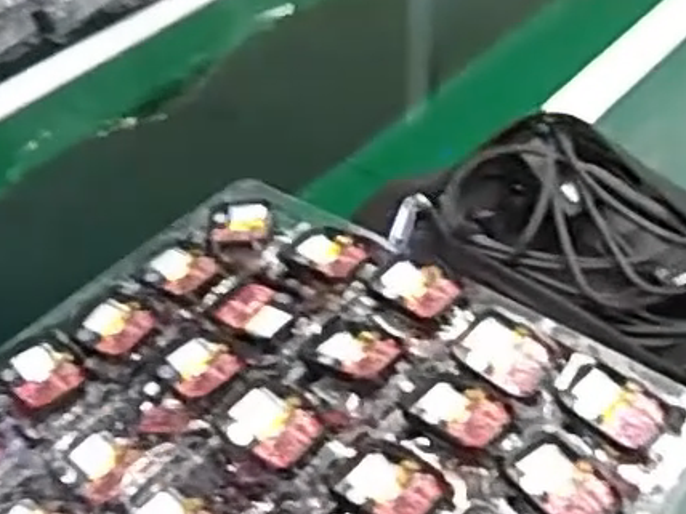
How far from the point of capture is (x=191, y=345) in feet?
1.485

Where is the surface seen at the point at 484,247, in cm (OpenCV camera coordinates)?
(8.4, -0.5, 57.5)

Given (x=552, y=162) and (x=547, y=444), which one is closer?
(x=547, y=444)

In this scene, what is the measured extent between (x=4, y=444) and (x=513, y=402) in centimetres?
23.1

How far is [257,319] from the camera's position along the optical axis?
461 millimetres

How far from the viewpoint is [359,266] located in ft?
1.609

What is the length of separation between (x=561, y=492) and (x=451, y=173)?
0.280 meters

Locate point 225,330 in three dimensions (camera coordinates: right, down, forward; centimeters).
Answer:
(-5.8, 3.6, 45.7)

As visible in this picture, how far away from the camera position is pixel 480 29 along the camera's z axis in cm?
140.9

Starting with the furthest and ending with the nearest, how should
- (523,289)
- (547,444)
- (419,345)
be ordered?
(523,289), (419,345), (547,444)

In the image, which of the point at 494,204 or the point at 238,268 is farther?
the point at 494,204

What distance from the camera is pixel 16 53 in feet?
3.040

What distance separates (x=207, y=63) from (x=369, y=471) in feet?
2.804

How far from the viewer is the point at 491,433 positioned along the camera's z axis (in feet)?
1.326

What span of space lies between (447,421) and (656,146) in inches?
30.14

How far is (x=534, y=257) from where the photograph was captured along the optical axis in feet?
1.881

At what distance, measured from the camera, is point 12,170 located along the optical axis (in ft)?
3.236

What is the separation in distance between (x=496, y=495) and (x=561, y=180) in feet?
0.868

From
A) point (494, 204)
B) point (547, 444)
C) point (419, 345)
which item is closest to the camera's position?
point (547, 444)

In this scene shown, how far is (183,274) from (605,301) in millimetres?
240

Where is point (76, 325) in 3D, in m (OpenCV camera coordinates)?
(-0.135, 0.035, 0.468)

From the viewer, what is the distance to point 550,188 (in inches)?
22.64

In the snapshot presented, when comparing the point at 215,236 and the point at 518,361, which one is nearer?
the point at 518,361
